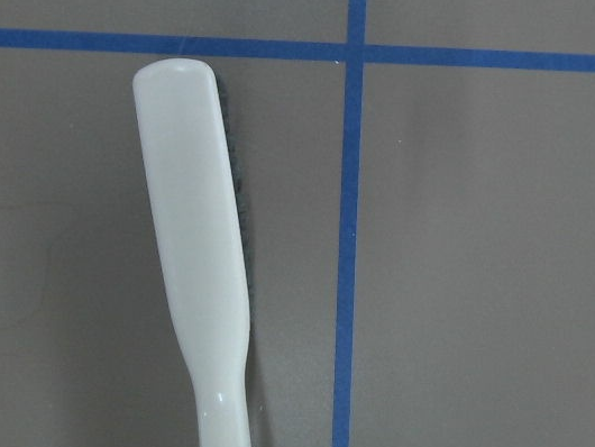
Give a pixel on a white-handled brush, and its distance along the optical axis in centimeters.

column 198, row 236, 27.9 centimetres

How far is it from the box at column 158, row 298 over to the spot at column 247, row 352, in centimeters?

Not in this picture

How far is the spot at column 494, row 53 located from the spot at column 182, row 337, in centimeters?

23.7 centimetres

Tell me the distance from the viewpoint to the spot at column 492, row 436. (Unit: centimeters)

31.6 centimetres

